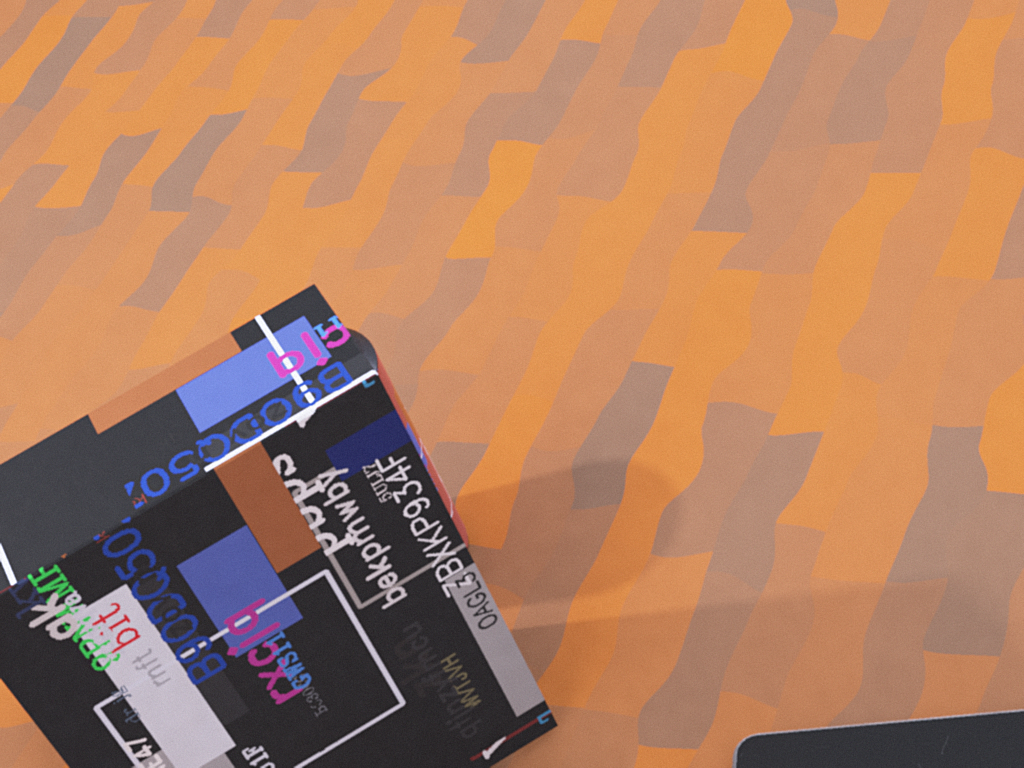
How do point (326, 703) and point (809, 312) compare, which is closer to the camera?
Point (326, 703)
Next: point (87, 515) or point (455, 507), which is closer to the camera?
Point (87, 515)
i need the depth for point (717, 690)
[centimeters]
Roughly 90 cm
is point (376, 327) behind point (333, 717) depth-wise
Yes
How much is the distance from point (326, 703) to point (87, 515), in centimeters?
Roughly 13 cm
